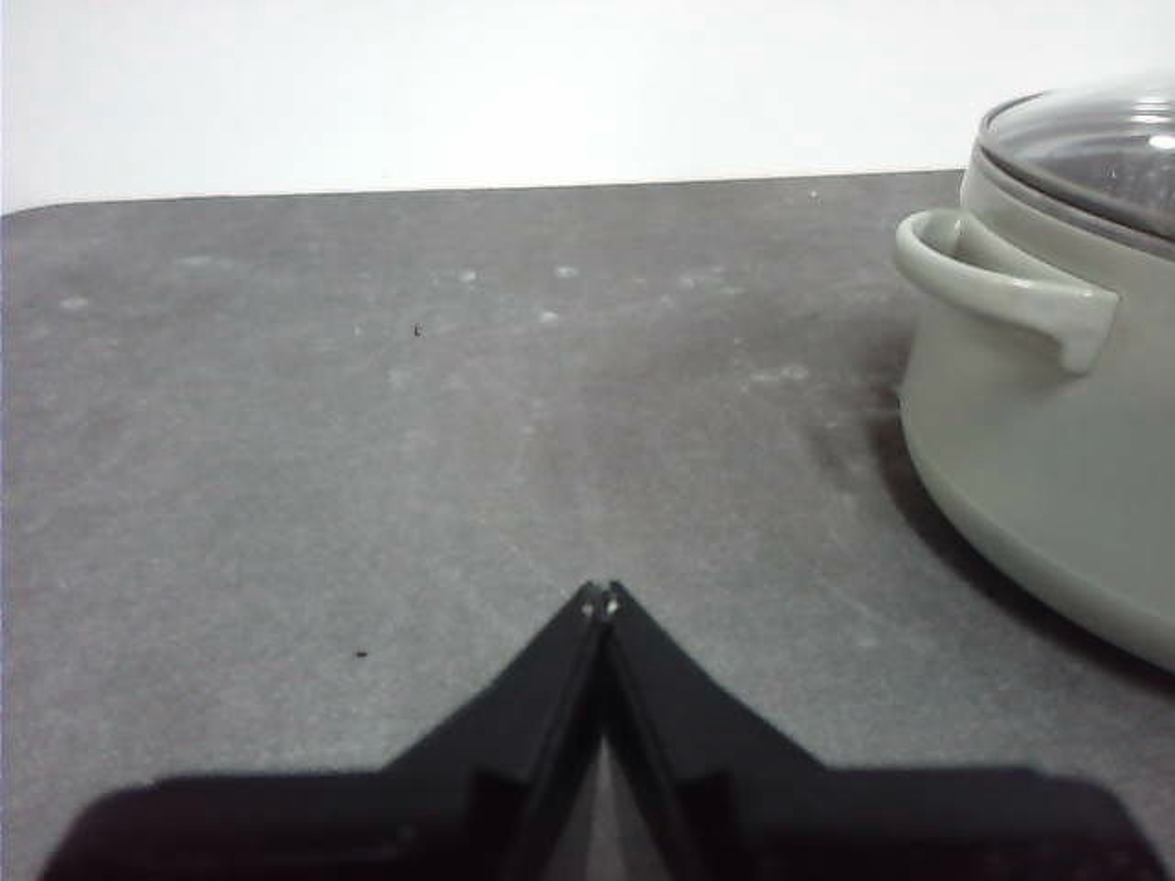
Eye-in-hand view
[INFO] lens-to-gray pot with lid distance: 0.248m
